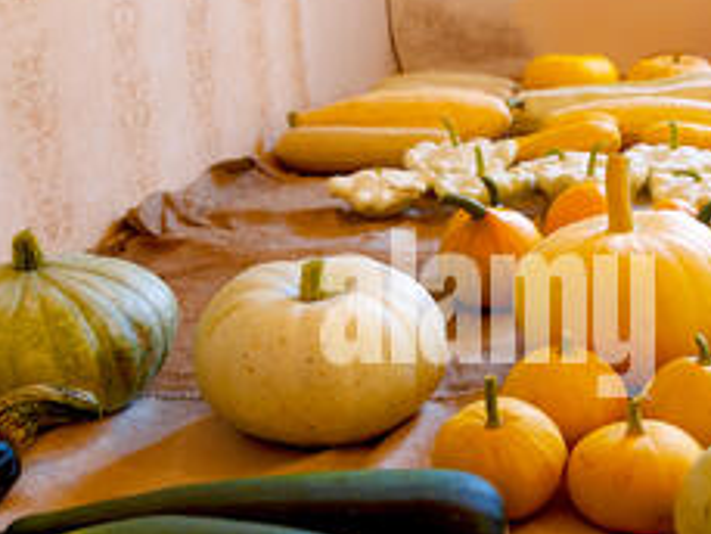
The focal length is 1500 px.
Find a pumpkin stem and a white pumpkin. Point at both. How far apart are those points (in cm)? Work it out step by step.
Pumpkin stem: at (38, 411), depth ~ 120.9 cm
White pumpkin: at (321, 349), depth ~ 116.2 cm
Offset across the image ~ 23.8 cm
Depth offset = 120.9 - 116.2 = 4.7 cm
Distance = sqrt(offset across the image**2 + depth offset**2) = sqrt(23.8**2 + 4.7**2) = 24.3 cm
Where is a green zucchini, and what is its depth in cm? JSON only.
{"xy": [343, 507], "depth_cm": 95.0}
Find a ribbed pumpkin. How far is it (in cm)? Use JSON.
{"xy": [48, 327], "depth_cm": 121.7}
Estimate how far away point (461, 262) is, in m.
1.476
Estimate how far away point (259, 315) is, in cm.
117.9
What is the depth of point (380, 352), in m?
1.189
